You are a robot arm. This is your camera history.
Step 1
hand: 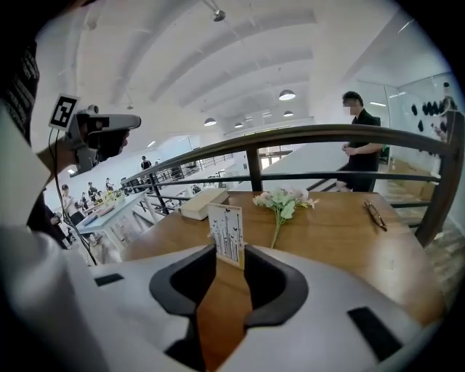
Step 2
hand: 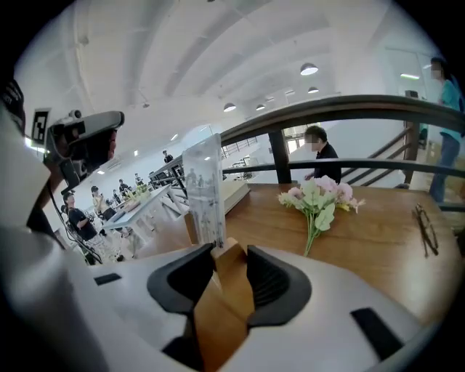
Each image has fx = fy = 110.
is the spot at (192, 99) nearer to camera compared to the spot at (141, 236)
No
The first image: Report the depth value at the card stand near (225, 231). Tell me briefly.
Somewhere near 228 millimeters.
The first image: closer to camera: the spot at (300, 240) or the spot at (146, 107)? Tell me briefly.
The spot at (300, 240) is nearer the lens.
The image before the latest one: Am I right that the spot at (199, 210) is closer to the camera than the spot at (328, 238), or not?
No
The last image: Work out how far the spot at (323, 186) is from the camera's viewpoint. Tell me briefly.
I'd estimate 222 millimeters.
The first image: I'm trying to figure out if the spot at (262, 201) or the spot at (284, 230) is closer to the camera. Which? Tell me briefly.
Pretty sure it's the spot at (284, 230).
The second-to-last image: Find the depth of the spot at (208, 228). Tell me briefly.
Maybe 376 millimeters.
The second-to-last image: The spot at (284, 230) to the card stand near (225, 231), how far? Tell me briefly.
It comes to 175 millimeters.
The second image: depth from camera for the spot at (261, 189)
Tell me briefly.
462 millimeters.
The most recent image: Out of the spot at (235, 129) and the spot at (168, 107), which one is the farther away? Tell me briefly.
The spot at (168, 107) is more distant.
